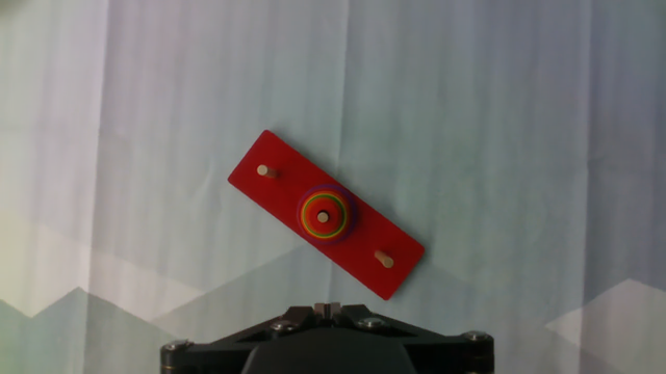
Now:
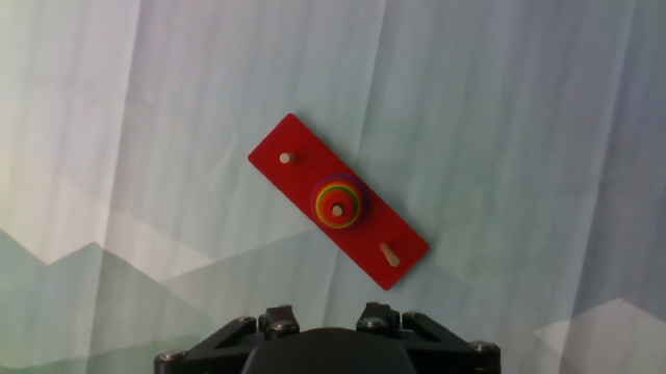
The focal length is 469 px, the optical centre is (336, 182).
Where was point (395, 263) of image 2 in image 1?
[389, 264]
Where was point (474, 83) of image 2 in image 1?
[446, 78]
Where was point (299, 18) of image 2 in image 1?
[264, 35]
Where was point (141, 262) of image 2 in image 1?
[127, 302]
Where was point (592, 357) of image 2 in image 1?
[612, 345]
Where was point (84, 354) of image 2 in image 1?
out of view
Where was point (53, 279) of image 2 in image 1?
[38, 332]
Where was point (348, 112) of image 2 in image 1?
[324, 122]
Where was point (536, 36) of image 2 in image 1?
[500, 25]
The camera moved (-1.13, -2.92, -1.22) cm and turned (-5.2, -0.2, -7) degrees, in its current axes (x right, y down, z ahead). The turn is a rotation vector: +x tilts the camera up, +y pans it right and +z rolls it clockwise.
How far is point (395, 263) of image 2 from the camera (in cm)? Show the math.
In image 1: (389, 264)
Lens distortion: small
With the camera's turn undone = (389, 264) rotated by (5.2, 0.2, 7) degrees = (382, 227)
Shift in y = 227 − 263 = -36 px
Pixels from centre = 227 − 182 = 45 px
Depth = (focal length × move down − pixels from centre × move ahead) ÷ shift = (469 × (-2.92) − 45 × (-1.22)) ÷ (-36) = (-1369.48 − (-54.9)) ÷ (-36) = -1314.58 ÷ (-36) = 36.5 cm
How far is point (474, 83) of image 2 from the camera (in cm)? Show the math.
In image 1: (446, 78)
Lens distortion: small
With the camera's turn undone = (446, 78) rotated by (5.2, 0.2, 7) degrees = (465, 47)
Shift in y = 47 − 83 = -36 px
Pixels from centre = 47 − 182 = -135 px
Depth = (focal length × move down − pixels from centre × move ahead) ÷ shift = (469 × (-2.92) − (-135) × (-1.22)) ÷ (-36) = (-1369.48 − 164.7) ÷ (-36) = -1534.18 ÷ (-36) = 42.6 cm
